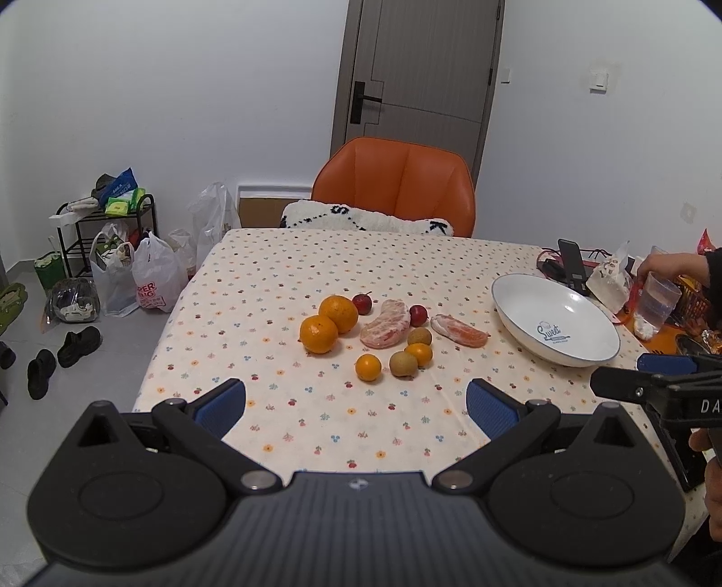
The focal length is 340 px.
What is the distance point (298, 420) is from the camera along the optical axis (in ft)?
0.881

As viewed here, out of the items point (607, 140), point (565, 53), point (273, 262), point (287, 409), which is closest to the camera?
point (287, 409)

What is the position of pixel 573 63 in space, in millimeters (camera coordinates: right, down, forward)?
(922, -1020, 935)

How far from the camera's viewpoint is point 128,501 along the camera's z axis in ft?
0.142

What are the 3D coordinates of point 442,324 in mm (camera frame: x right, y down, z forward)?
(99, 27, 389)

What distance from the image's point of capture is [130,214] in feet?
4.688

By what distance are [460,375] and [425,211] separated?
2.314ft

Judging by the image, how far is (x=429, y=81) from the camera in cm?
152.0

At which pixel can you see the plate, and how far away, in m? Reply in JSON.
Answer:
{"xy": [515, 289], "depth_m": 0.468}

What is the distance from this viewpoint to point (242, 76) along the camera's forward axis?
4.478 feet

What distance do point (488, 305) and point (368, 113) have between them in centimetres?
150.8

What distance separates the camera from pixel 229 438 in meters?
0.240

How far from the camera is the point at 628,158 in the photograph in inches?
31.79

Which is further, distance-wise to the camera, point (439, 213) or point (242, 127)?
point (242, 127)

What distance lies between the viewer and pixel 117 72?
45.16 inches

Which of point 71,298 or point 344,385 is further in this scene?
point 71,298

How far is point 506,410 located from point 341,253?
0.474 m

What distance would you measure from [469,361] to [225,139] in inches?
67.52
